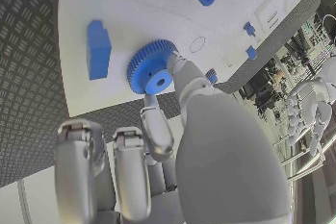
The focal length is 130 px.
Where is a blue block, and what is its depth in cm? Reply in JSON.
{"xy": [99, 49], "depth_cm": 6.1}
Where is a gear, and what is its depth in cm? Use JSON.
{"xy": [151, 68], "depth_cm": 12.3}
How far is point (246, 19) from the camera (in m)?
0.175
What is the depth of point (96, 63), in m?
0.065
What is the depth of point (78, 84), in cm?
9.2
